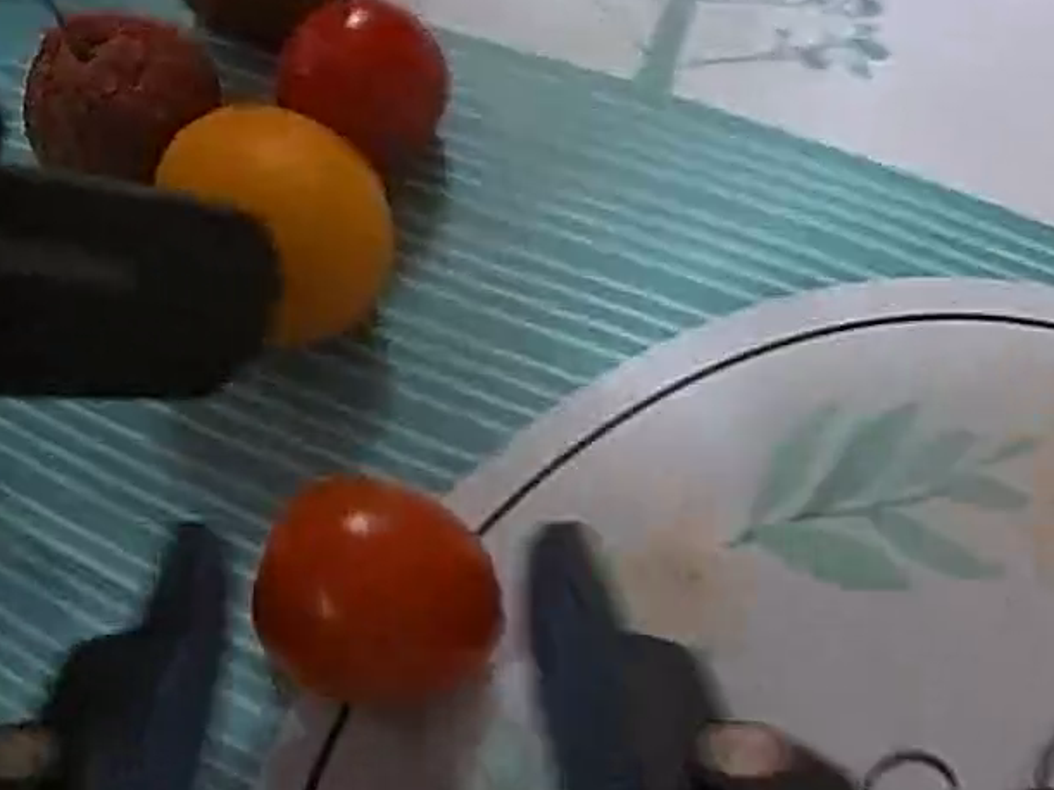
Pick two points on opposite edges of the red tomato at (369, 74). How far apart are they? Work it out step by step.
Physical size ~ 2.6 cm
Edges: (296, 28), (441, 119)
Apparent size = sqrt((441 - 296)**2 + (119 - 28)**2) = 171 px
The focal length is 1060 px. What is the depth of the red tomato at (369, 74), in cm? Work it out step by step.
Distance from the camera = focal length * physical size / apparent size = 1060 * 2.6 / 171 = 16.1 cm
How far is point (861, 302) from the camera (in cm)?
14.9
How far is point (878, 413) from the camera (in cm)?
14.0
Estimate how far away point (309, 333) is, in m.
0.14
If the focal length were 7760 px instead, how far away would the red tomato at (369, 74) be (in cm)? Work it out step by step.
Distance from the camera = focal length * physical size / apparent size = 7760 * 2.6 / 171 = 118.0 cm
